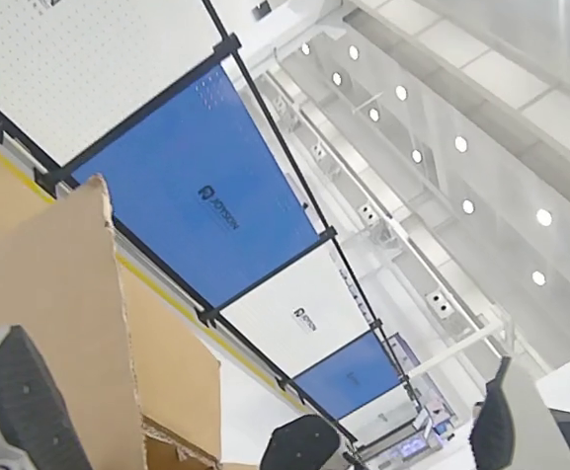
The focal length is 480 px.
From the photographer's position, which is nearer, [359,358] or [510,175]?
[359,358]

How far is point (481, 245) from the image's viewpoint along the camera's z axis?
10830 millimetres

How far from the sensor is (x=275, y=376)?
13.943 feet

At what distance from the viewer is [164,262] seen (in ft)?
9.77

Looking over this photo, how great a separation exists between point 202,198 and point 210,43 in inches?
32.26

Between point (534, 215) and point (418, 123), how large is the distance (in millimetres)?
3721

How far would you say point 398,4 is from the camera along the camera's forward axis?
1196.3cm

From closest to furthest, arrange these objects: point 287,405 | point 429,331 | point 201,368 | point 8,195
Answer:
point 8,195, point 201,368, point 287,405, point 429,331

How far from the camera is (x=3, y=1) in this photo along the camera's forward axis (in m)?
1.93

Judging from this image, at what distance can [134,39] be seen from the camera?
220.9 centimetres

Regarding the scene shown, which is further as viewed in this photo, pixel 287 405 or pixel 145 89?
pixel 287 405

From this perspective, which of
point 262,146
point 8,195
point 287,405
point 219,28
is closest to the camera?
point 8,195

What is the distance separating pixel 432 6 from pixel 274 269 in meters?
10.16

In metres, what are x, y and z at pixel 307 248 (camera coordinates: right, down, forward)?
(0.164, 0.097, 3.418)

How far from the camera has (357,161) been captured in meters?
12.41

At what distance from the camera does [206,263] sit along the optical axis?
313.1 cm

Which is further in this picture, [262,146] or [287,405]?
[287,405]

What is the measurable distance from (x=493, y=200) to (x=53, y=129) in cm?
984.9

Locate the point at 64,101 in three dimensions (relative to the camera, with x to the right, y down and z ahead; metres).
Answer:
(-0.987, -0.596, 2.223)

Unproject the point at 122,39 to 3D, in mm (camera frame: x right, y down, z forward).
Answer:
(-696, -830, 2185)

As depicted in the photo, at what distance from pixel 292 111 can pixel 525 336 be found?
797.2cm

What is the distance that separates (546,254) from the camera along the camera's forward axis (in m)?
9.46

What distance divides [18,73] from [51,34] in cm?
21.9
